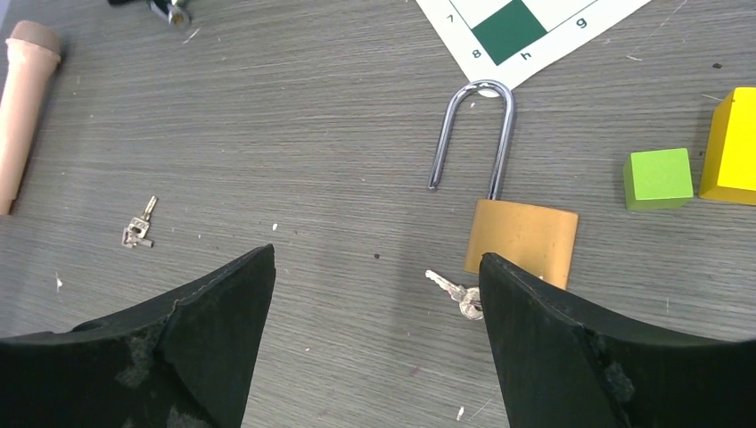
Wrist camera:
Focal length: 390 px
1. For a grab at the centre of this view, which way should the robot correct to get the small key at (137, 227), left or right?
Left
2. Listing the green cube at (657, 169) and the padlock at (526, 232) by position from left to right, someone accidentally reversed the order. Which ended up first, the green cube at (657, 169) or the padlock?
The green cube
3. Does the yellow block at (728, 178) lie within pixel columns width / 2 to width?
Yes
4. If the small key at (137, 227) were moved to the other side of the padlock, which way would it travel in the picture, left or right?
Right
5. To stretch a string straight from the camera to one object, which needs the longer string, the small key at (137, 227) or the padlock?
The small key
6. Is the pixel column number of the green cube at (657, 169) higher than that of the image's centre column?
Yes
